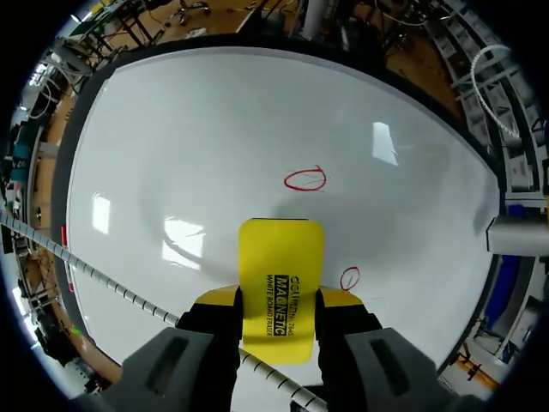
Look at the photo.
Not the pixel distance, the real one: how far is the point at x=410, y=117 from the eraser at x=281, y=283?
238 mm.
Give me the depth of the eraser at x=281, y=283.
89 mm.
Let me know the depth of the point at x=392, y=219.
162 mm.
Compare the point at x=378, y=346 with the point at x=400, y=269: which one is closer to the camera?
The point at x=378, y=346.
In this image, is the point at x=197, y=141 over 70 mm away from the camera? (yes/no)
Yes.
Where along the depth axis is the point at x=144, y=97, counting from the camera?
150 mm.
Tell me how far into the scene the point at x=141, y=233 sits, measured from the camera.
154 mm.
